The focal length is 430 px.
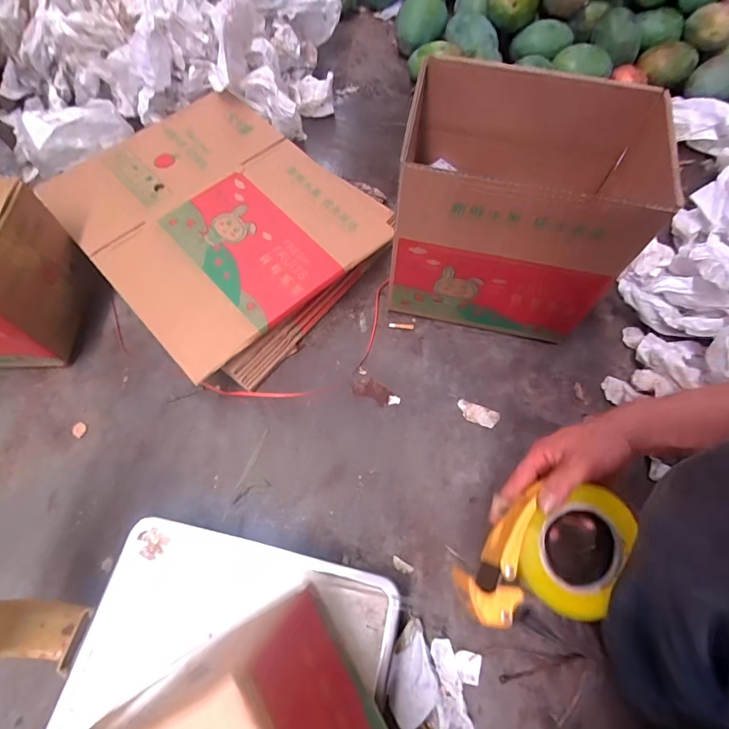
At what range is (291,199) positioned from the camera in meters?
0.788

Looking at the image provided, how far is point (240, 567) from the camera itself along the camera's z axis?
51.9cm

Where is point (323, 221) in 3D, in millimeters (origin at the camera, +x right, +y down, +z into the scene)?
(-73, -255, 773)

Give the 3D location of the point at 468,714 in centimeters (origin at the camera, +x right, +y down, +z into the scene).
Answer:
(12.7, 42.9, 53.1)

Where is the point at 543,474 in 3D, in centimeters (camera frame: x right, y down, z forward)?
(19.4, 12.0, 47.0)

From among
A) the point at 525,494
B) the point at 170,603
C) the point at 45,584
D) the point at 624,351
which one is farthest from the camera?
the point at 624,351

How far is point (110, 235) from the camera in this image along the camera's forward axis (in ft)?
2.417

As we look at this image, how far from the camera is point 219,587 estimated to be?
51.3 centimetres

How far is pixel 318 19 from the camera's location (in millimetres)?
1010

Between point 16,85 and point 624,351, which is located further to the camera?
point 16,85

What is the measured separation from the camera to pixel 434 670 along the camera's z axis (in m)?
0.543

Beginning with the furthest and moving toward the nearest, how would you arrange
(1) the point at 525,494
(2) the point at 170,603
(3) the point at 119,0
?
(3) the point at 119,0
(2) the point at 170,603
(1) the point at 525,494

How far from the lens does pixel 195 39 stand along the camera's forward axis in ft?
2.802

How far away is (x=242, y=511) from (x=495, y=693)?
15.98 inches

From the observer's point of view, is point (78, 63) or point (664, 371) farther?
point (78, 63)

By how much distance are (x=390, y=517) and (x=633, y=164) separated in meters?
0.655

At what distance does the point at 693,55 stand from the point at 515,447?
110.8 centimetres

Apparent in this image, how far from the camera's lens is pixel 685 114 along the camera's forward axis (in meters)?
0.972

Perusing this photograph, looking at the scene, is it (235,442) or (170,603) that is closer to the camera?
(170,603)

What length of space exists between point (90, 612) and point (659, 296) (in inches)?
36.94

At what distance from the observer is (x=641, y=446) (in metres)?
0.440

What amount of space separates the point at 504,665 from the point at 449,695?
8.0 centimetres

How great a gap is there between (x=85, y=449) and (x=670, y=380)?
91.1 cm
